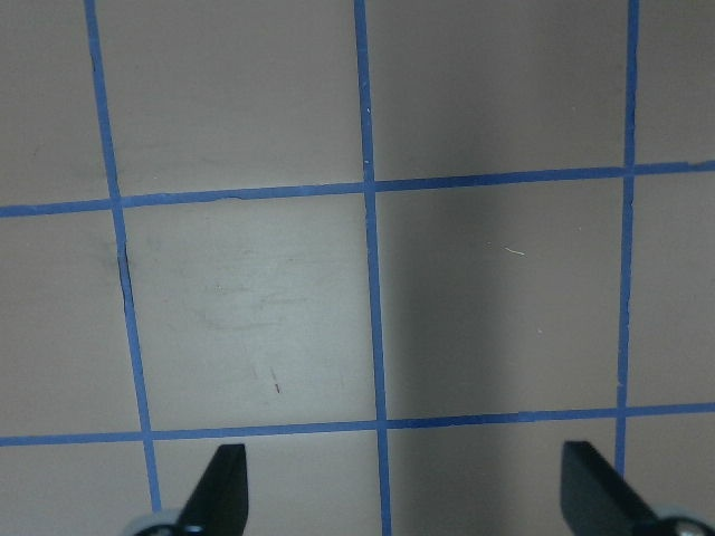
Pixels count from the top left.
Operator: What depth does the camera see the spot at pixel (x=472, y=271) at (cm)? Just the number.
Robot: 49.6
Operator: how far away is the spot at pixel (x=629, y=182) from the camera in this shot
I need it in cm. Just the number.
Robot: 48.0
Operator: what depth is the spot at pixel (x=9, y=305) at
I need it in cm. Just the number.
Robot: 50.9
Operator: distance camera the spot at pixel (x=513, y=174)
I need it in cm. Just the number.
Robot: 48.1
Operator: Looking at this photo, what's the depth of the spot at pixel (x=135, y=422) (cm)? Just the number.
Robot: 52.8
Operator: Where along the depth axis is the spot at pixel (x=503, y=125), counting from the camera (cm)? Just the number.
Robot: 47.3
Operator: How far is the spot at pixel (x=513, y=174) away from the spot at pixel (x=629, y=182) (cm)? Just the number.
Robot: 10.8
